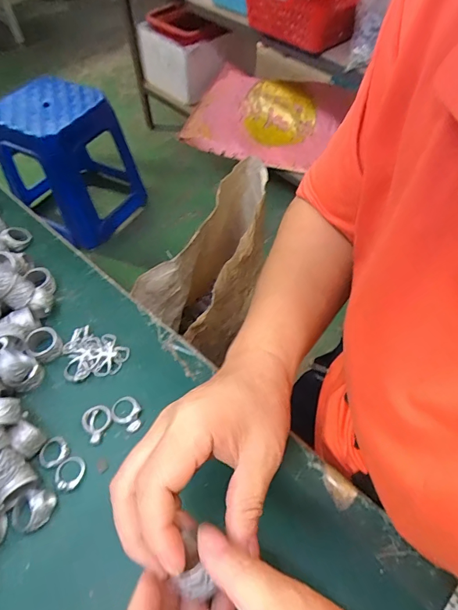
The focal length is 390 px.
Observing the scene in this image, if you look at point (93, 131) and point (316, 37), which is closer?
point (316, 37)

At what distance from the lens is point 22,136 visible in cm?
116.8

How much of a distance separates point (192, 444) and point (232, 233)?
2.023ft

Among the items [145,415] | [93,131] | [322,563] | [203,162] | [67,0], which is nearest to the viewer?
[322,563]

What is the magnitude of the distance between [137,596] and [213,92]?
133.3cm

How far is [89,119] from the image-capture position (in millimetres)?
1076

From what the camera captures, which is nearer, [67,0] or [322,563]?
[322,563]

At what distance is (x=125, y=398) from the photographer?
32.6 centimetres

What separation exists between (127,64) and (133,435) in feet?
5.755

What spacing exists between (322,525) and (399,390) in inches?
4.84

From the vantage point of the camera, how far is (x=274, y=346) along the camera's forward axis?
0.844 ft

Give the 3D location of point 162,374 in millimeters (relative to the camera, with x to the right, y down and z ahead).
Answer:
(-57, 60, 339)

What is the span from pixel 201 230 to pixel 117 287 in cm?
19.4

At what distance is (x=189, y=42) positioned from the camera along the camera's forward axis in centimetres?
123.7

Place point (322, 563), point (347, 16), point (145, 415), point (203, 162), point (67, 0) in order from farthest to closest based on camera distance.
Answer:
point (67, 0)
point (203, 162)
point (347, 16)
point (145, 415)
point (322, 563)

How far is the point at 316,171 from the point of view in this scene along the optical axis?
1.041 feet

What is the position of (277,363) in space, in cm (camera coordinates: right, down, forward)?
(3.0, 3.7, 24.7)

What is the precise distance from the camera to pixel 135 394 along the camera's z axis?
1.082 feet

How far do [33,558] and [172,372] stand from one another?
0.520ft

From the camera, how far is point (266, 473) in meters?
0.213

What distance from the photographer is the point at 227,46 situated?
119.7 cm

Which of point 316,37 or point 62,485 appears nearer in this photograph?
point 62,485

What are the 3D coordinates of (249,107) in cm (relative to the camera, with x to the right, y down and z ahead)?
(6.3, -61.6, 123.2)
